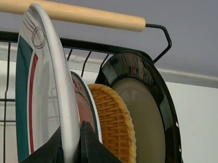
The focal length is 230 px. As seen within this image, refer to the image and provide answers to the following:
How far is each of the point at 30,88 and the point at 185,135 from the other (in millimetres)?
368

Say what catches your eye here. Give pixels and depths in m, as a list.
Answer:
- black-rimmed plate [147, 119]: 0.241 m
- white teal-rimmed plate [36, 84]: 0.216 m
- tan woven plate [115, 124]: 0.258 m

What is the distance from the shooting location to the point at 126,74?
0.963 ft

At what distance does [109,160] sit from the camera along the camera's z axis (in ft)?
0.271

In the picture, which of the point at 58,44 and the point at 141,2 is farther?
the point at 141,2

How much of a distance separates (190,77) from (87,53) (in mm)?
275

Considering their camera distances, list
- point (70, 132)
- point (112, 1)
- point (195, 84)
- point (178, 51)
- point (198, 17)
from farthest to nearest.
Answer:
point (195, 84) → point (178, 51) → point (198, 17) → point (112, 1) → point (70, 132)

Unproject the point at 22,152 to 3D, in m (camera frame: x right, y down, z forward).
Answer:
(-0.097, 0.081, 0.248)

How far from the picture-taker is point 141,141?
24.2 cm

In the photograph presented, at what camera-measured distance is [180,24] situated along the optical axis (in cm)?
44.5

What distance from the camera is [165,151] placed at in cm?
21.3

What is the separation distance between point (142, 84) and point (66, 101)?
154mm

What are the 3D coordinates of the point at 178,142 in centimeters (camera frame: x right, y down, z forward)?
(5.9, 5.3, 20.1)

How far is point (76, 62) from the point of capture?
0.471 metres

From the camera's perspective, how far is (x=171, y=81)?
558 millimetres

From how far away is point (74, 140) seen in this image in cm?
10.9

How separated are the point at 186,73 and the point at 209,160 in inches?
8.34
